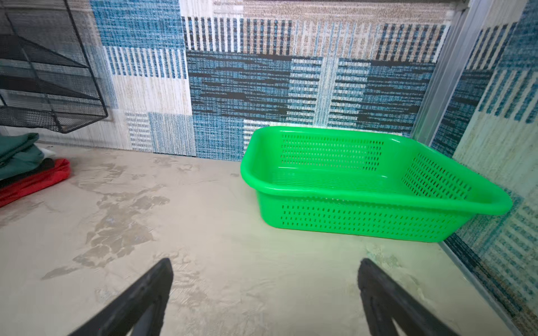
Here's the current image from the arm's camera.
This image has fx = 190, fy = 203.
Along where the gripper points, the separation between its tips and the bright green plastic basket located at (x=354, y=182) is 31.1 centimetres.
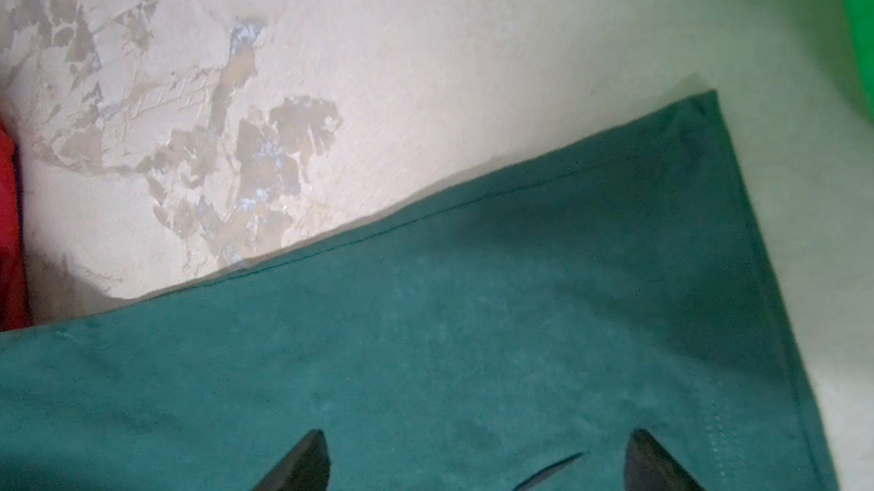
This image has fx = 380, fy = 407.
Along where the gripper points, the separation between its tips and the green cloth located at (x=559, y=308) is 4.8 centimetres.
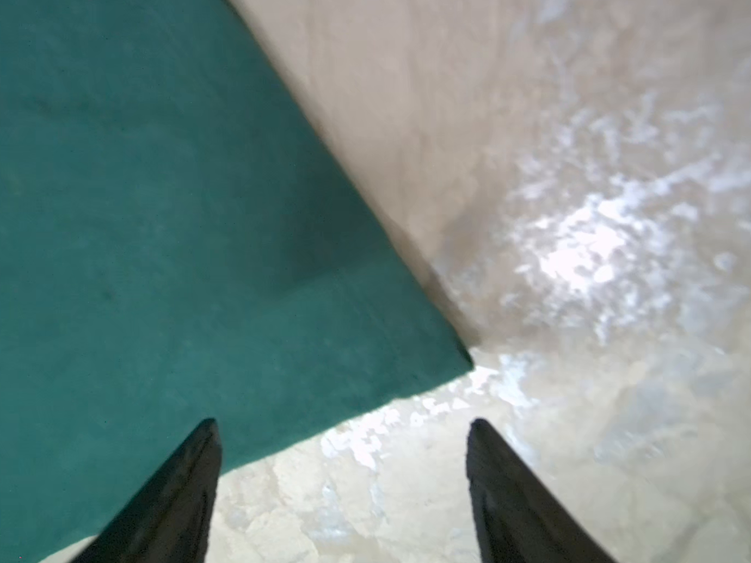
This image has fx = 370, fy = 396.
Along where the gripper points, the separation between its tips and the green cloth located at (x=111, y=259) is 6.0 centimetres.
